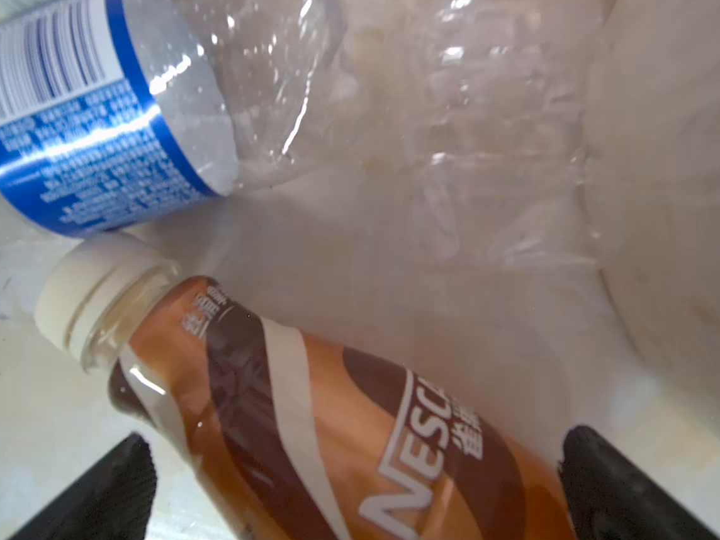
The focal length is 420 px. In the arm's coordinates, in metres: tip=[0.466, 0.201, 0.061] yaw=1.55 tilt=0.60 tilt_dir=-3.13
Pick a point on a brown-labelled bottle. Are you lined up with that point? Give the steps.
Brown-labelled bottle: pixel (293, 409)
Where the gripper would land if it went straight down: (351, 452)
Error right in the picture ≈ -0.011 m
Error up in the picture ≈ 0.012 m
Picture right, in the arm's axes = (cos(yaw), sin(yaw)) = (cos(1.55), sin(1.55)) = (0.021, 1.000)
Picture up, in the arm's axes = (-sin(yaw), cos(yaw)) = (-1.000, 0.021)
Move = error right × picture right + error up × picture up = -0.011 × (0.021, 1.000) + 0.012 × (-1.000, 0.021) = (-0.012, -0.011) m
Target = tip + move = (0.466, 0.201) + (-0.012, -0.011) = (0.454, 0.190) m
Length of the move = √((-0.012)² + (-0.011)²) = 0.016 m
Lined up (within 0.02 m)? 0.016 < 0.02, so yes
